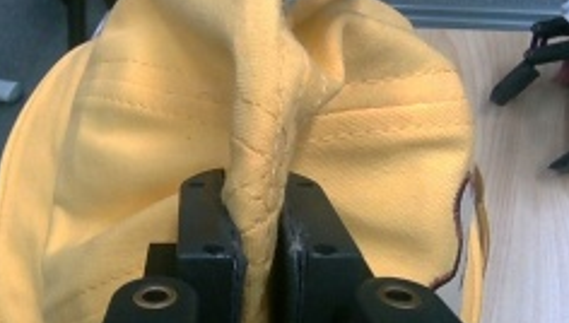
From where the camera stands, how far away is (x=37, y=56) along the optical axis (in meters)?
1.589

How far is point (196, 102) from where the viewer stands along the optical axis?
130 millimetres

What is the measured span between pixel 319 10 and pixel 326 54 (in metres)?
0.012

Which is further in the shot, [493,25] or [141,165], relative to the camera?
[493,25]

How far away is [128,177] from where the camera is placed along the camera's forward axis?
0.134m

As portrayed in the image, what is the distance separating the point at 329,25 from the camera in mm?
132

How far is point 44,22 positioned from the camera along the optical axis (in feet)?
5.499

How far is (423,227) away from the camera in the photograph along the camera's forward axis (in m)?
0.132

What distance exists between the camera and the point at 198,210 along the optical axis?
0.091m

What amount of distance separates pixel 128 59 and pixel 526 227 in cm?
40.6

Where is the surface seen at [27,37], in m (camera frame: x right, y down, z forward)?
(-0.851, -0.416, 1.654)

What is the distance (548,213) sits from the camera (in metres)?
0.463

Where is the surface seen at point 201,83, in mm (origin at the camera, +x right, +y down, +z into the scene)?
(-21, -19, 128)

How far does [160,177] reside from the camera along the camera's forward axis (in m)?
0.133

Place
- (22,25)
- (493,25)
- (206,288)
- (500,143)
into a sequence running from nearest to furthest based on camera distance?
(206,288)
(500,143)
(493,25)
(22,25)

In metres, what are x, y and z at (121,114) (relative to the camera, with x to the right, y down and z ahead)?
(-0.043, -0.013, 0.135)

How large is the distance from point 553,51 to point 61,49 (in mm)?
1463

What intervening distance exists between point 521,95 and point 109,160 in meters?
0.480

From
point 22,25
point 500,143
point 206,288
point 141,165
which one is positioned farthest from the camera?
point 22,25

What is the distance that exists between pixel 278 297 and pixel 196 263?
0.019m

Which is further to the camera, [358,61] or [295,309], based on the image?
[358,61]

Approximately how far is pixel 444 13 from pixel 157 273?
58.83 inches
